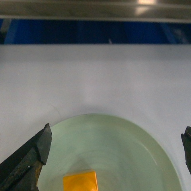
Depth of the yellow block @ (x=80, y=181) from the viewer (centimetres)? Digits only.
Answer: 13
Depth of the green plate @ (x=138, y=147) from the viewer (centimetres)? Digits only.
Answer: 19
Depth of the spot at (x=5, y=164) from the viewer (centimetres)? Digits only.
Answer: 7
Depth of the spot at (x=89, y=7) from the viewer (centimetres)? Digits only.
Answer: 17
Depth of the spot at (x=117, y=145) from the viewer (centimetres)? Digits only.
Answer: 19
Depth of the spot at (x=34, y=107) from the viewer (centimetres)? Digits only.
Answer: 21
